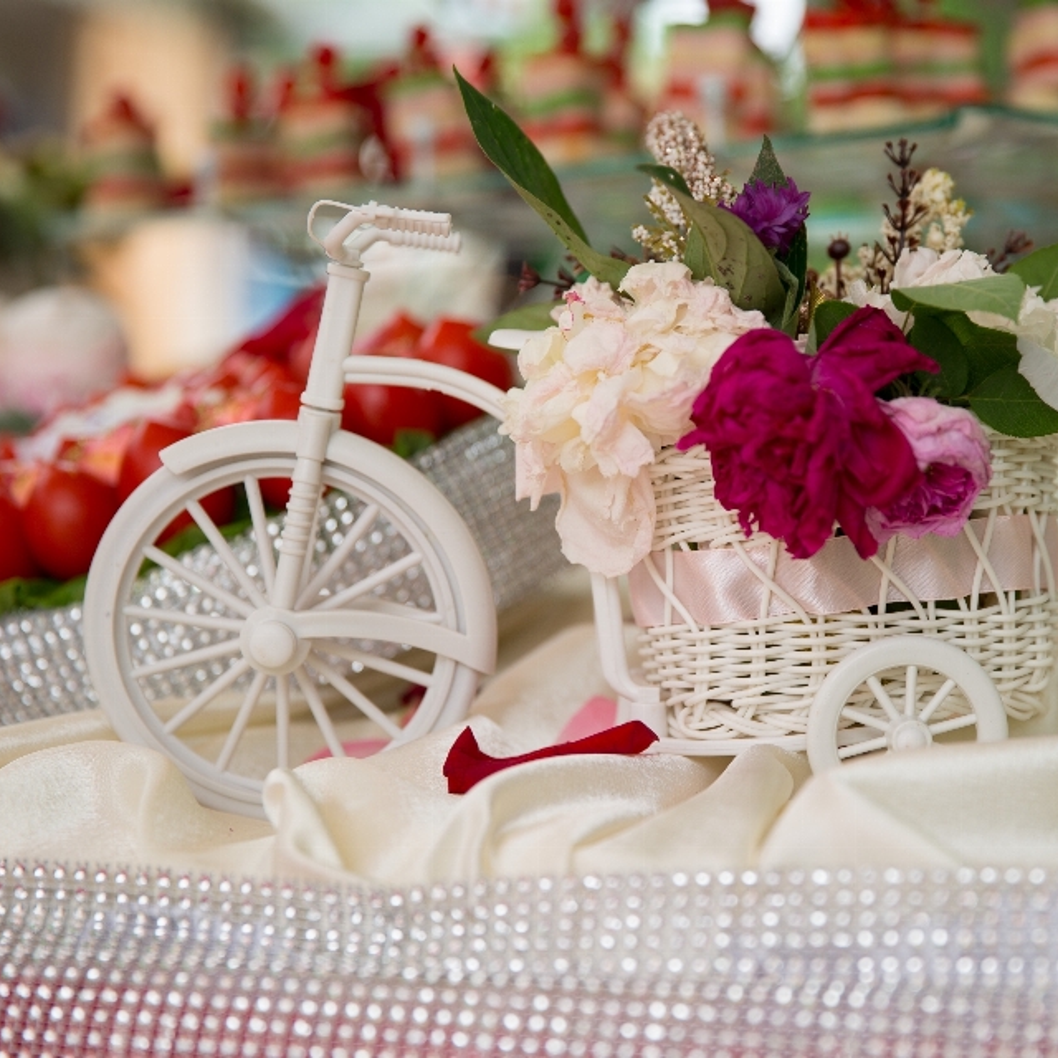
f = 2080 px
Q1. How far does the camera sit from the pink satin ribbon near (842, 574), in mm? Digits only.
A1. 767

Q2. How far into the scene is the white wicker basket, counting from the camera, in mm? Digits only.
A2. 774

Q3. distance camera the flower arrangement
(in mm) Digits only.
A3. 709

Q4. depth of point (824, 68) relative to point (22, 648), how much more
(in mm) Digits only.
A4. 275

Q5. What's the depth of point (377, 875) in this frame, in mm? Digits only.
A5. 723

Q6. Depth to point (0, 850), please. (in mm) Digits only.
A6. 773

